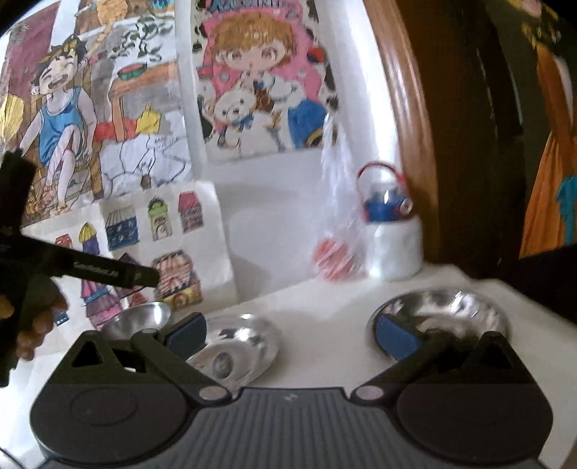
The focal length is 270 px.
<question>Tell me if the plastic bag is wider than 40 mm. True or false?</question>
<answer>true</answer>
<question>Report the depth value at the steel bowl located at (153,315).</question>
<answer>368 mm</answer>
